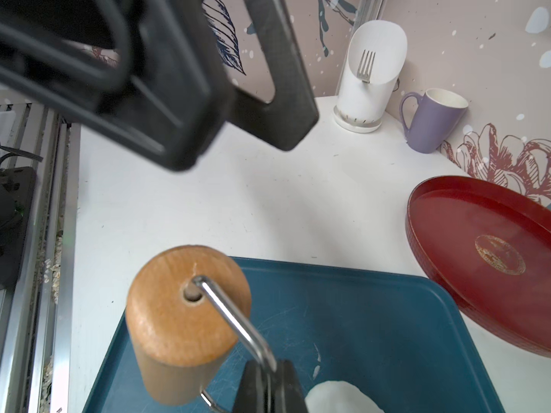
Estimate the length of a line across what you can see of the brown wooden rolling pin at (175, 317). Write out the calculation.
Actual size: about 3.7 cm
Edge pixels: (130, 288), (229, 352)
Size in the image = sqrt((229 - 130)^2 + (352 - 288)^2) = 118 px
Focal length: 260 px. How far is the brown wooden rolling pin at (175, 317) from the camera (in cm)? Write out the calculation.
Depth = focal length * actual size / size in the image = 260 * 3.7 / 118 = 8.2 cm
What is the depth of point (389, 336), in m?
0.291
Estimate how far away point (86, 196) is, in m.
0.376
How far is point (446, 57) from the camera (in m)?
0.541
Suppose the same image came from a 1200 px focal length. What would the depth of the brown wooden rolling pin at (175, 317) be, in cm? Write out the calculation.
Depth = focal length * actual size / size in the image = 1200 * 3.7 / 118 = 37.6 cm
